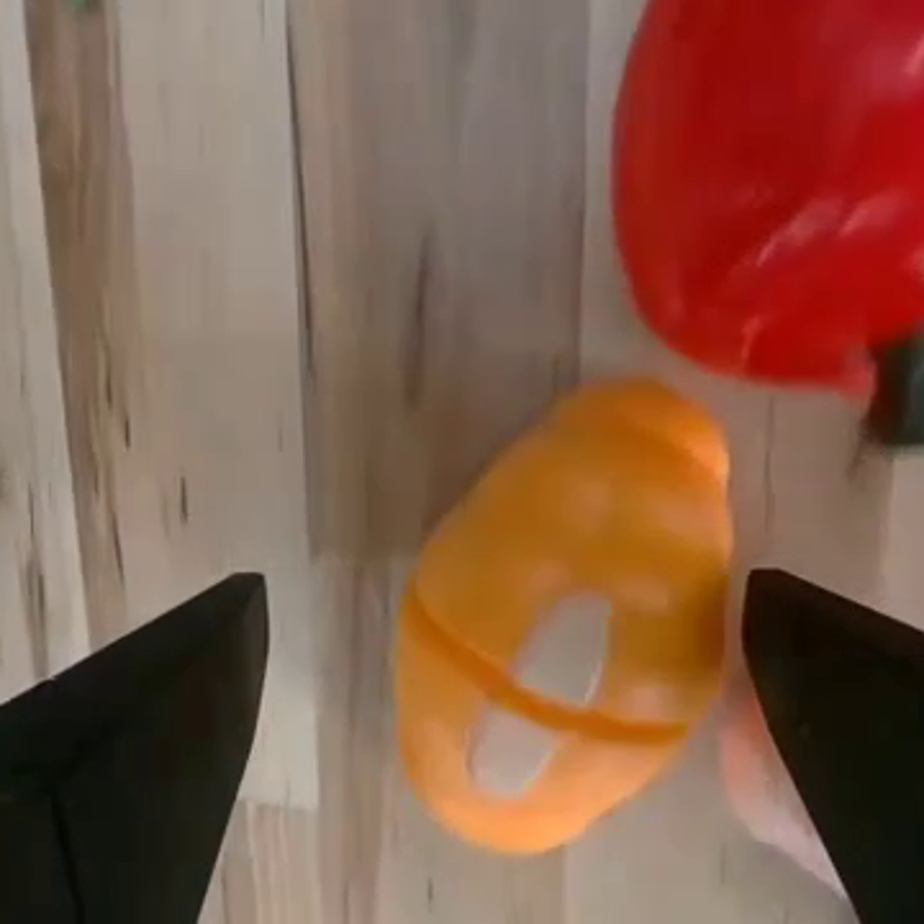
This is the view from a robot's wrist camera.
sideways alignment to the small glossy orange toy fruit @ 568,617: right 5 millimetres
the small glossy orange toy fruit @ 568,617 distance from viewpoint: 97 millimetres
